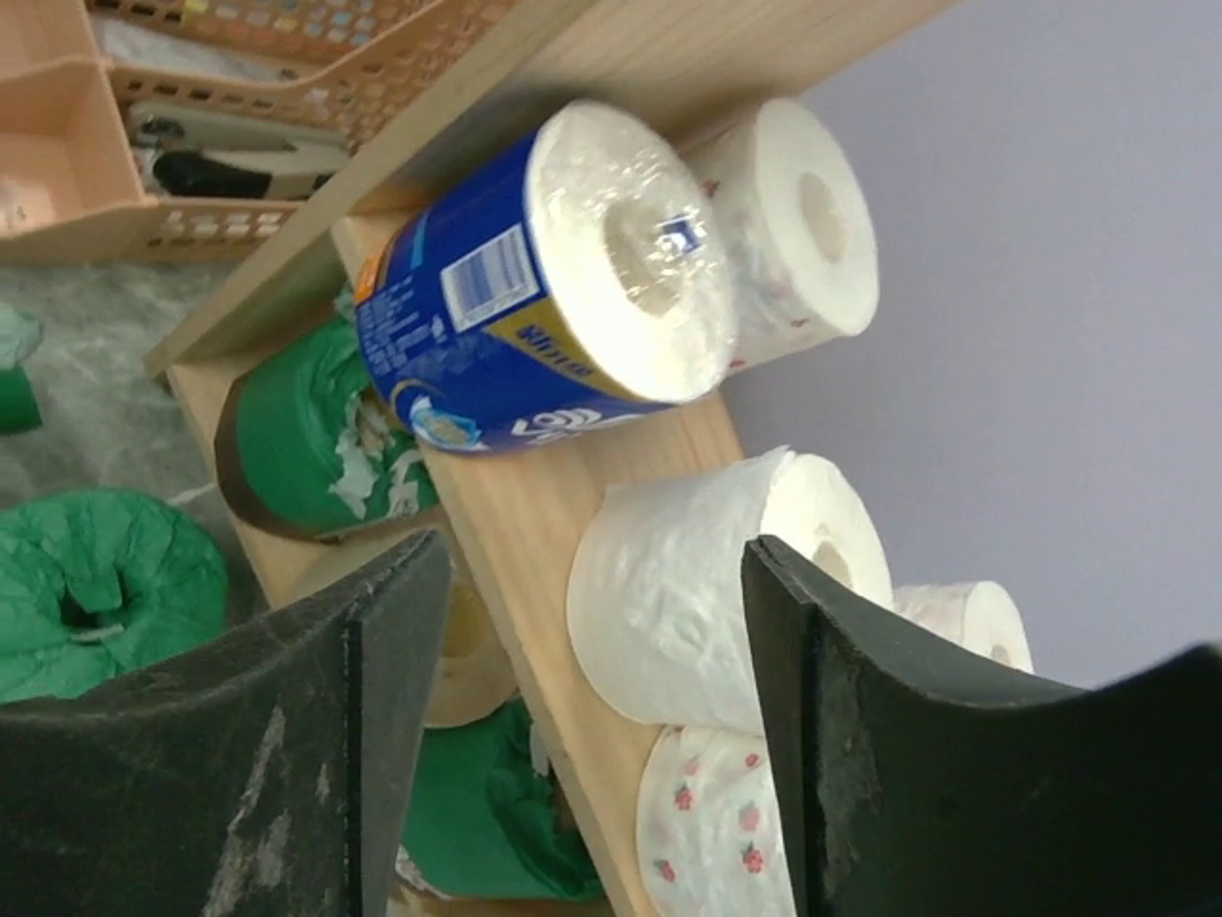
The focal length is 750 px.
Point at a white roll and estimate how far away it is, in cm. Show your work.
Location: (655, 591)
Opposite edges: (698, 473), (760, 734)
Size in pixels = sqrt((760 - 698)**2 + (734 - 473)**2) = 268 px
True size ~ 10.7 cm
Depth = focal length * true size / size in pixels = 750 * 10.7 / 268 = 29.9 cm
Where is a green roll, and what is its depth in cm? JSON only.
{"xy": [111, 581], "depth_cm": 35.3}
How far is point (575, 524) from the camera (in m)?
0.34
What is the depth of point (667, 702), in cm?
31.3
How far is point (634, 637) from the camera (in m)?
0.30
